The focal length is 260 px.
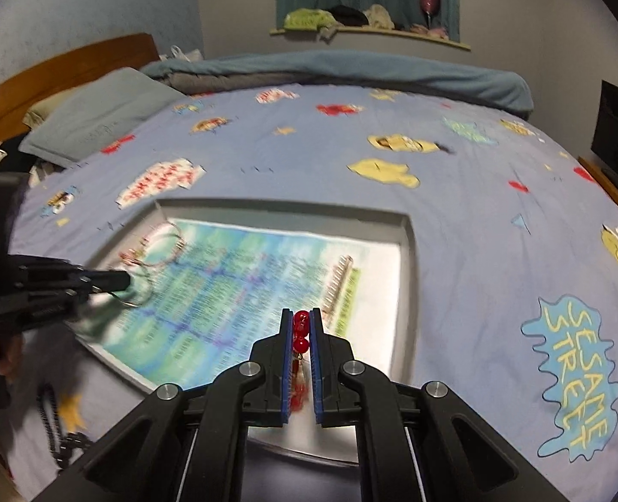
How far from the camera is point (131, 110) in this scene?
73.5 cm

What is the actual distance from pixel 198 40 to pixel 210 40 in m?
0.125

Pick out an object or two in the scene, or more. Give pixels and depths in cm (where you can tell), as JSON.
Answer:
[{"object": "tray", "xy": [407, 273], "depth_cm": 18.4}, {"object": "red bead strand", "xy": [301, 331]}, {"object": "wire ring", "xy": [141, 296]}, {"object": "bedspread", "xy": [473, 239], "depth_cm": 23.4}, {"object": "dark beaded chain", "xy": [50, 419]}]

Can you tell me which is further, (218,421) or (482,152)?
(482,152)

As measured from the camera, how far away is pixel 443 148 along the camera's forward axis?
416mm

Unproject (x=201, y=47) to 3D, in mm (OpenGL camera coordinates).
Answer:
(-938, 1824, -1691)

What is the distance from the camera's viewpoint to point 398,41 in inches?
58.54

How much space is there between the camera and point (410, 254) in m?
0.187

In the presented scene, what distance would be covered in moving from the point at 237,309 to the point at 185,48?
91.50 inches

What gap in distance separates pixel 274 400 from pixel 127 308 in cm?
21.2

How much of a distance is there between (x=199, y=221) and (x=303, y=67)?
93.7 cm

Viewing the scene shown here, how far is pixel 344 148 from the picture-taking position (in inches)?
16.41

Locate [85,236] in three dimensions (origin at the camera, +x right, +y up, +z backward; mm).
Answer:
(-342, 24, -297)

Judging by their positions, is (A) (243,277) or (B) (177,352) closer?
(B) (177,352)

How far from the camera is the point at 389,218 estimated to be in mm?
222

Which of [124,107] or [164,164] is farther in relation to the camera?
[124,107]

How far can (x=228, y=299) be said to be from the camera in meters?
0.205

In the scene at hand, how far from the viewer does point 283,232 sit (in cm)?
26.1
